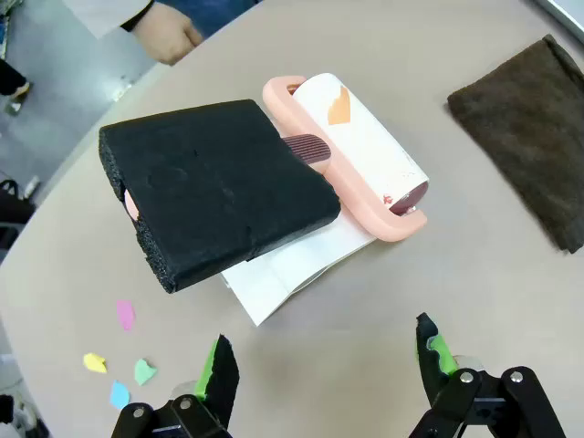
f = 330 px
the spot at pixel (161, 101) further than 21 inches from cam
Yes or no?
no
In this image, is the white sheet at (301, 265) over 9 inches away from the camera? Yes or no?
no
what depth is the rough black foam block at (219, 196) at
5.2 inches
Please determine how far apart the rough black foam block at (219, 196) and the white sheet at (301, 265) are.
2.1 inches
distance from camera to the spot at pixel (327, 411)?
8.7 inches
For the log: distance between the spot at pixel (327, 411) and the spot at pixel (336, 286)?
3.8 inches
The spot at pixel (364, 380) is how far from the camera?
8.7 inches
